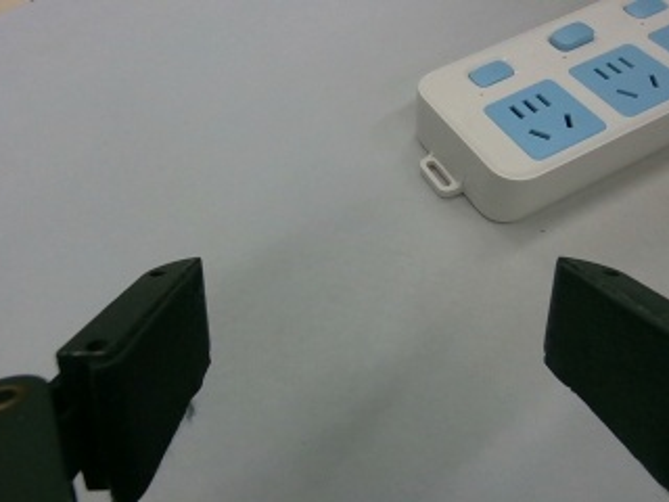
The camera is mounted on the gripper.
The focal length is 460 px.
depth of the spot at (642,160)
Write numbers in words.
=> nineteen centimetres
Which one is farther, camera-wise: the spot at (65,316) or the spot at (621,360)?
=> the spot at (65,316)
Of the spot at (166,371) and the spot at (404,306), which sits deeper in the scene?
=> the spot at (404,306)
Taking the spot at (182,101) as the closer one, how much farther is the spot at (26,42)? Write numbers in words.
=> five centimetres
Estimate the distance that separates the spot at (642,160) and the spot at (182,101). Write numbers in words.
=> twenty-three centimetres
